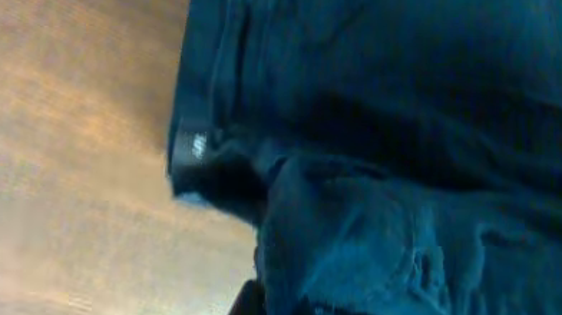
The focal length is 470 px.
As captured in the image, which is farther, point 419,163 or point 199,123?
point 419,163

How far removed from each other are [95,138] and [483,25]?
0.913 ft

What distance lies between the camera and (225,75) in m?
0.285

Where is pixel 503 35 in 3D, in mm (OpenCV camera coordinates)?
(165, -91, 342)

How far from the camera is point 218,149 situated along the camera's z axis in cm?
28.7

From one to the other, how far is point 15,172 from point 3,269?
0.185ft

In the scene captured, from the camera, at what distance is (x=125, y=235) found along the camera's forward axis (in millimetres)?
282

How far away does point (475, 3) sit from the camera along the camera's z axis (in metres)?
0.332

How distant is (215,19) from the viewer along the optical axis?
0.280 m

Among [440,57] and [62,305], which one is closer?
[62,305]

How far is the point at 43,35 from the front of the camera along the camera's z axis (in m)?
0.252

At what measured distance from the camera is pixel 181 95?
0.279 m

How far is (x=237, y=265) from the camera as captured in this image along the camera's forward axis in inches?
12.08

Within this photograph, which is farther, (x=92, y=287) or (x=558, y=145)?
(x=558, y=145)

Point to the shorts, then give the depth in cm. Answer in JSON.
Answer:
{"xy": [446, 125], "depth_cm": 32.8}

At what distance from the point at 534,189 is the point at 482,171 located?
52 millimetres

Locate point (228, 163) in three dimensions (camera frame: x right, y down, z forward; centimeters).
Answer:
(-3.2, 0.4, 28.8)

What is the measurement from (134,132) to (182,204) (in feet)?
0.175
